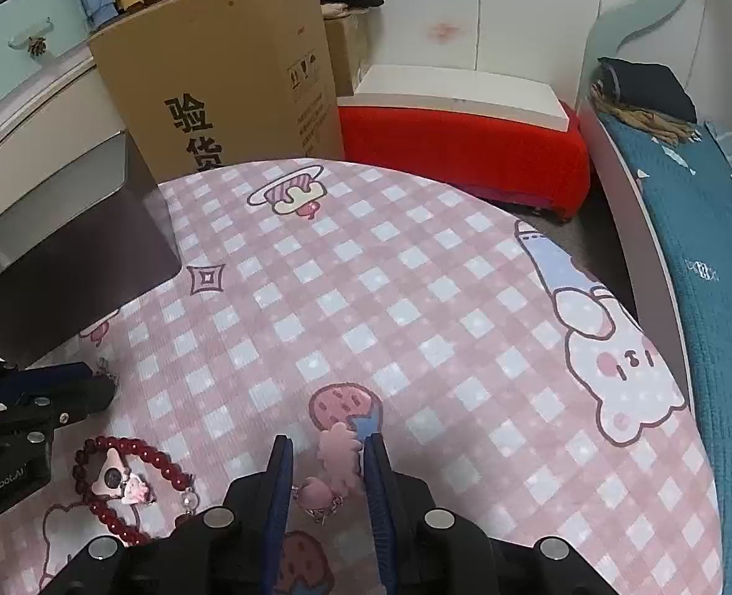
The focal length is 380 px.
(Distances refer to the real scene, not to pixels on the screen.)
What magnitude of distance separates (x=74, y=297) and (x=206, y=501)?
0.139 m

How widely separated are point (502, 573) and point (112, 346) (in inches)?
8.27

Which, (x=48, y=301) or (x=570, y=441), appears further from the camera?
(x=48, y=301)

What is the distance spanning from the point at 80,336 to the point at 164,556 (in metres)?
0.191

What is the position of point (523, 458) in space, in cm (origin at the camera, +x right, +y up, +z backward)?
(6.4, -6.1, -13.3)

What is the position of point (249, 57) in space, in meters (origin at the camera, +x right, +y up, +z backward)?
(-0.203, 0.466, -0.604)

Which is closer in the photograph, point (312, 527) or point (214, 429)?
point (312, 527)

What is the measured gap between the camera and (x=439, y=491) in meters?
0.128

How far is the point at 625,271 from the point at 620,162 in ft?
1.352

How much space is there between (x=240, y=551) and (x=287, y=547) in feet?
0.220

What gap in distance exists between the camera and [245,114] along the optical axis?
0.718 meters

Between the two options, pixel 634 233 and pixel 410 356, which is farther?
pixel 634 233

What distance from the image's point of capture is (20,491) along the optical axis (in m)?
0.068

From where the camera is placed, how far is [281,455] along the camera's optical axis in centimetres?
10.0

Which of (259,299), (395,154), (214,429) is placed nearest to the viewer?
(214,429)

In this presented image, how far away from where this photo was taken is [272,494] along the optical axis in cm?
8.2

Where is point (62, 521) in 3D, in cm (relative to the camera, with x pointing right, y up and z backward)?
(-14.8, -10.5, -11.9)

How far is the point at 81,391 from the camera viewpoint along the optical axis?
0.448 feet

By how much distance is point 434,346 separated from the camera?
0.545 ft

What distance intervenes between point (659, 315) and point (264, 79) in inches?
34.62

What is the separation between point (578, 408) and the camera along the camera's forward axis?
14.3 cm

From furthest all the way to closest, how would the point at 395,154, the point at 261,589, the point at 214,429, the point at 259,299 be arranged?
the point at 395,154
the point at 259,299
the point at 214,429
the point at 261,589

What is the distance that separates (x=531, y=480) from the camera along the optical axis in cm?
12.7
